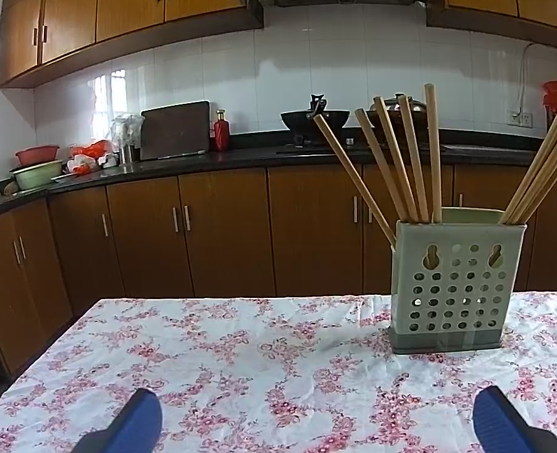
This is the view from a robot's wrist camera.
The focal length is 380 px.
quick q: the pale-green perforated plastic holder located at (454, 287) under 15 centimetres from the cam? Yes or no?
no
How far is point (486, 85) from me, looking through this camera in cm?
179
Need depth of point (544, 176) from the camera. Report lengths in cm.
28
Between the long wooden chopsticks located at (399, 156) and point (318, 442), which is at greater depth?
long wooden chopsticks located at (399, 156)
Tell me the distance between the camera and point (498, 127). Report lengths in cm.
183
Camera-to-point (166, 210) range in cm?
160
Compute the depth of point (351, 42) in camera coordinates. Report lengths in cm.
186
